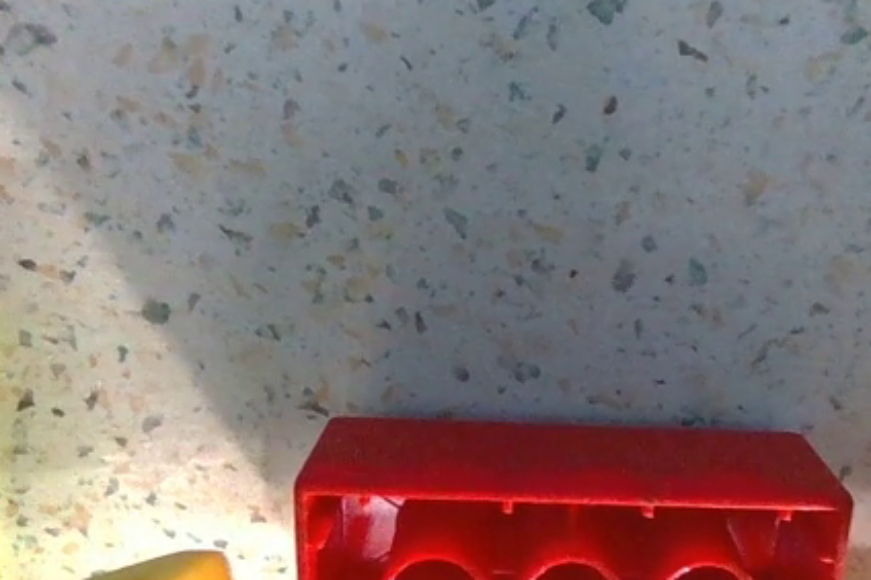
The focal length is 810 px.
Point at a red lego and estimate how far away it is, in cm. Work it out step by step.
Location: (496, 568)
Edge pixels: (298, 565), (836, 578)
Span in the image = √((836 − 298)² + (578 − 565)²) = 538 px
Physical span ≈ 6.3 cm
Depth = focal length × physical span / span in the image = 810 × 6.3 / 538 = 9.5 cm
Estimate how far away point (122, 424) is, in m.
0.111
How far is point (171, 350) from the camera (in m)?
0.108
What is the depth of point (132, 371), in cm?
10.9
